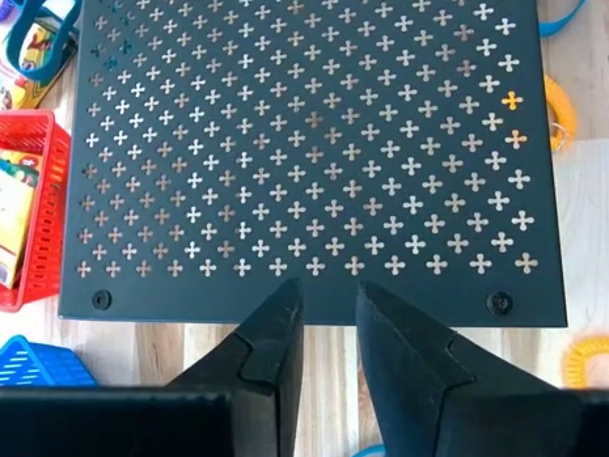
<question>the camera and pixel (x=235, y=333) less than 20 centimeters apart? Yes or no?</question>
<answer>yes</answer>
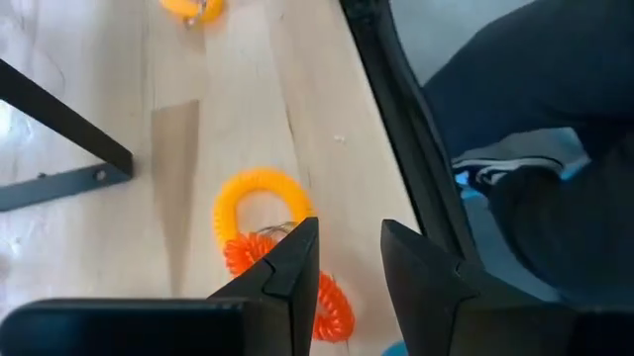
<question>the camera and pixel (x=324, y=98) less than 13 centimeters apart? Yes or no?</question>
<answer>no</answer>
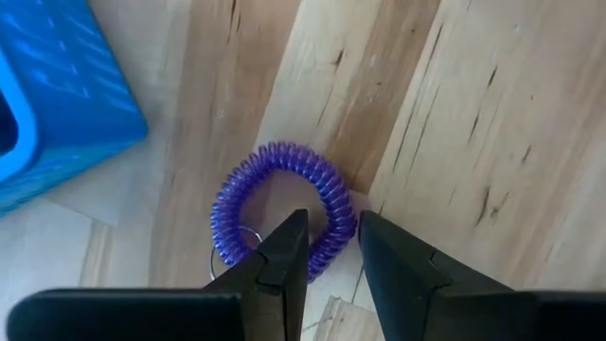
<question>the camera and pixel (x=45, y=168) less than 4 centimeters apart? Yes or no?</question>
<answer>no</answer>
